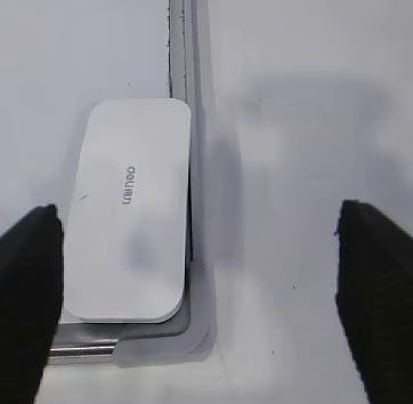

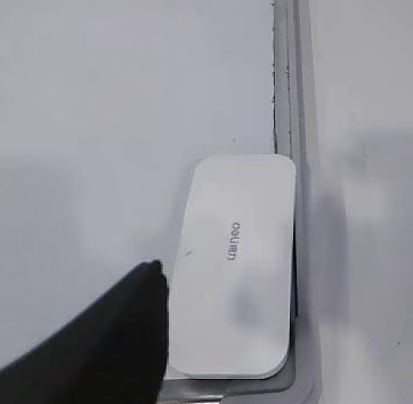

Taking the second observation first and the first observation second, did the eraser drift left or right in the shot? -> Left
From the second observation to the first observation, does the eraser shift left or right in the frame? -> Left
